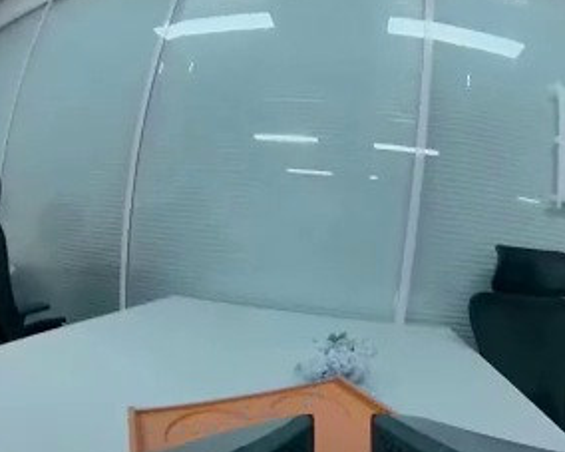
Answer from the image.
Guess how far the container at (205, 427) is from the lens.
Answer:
roughly 9.4 in
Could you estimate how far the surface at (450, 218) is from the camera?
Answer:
roughly 39.6 in
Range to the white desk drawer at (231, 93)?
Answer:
The camera can't see the white desk drawer from here.
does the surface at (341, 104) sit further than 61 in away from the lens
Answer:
no
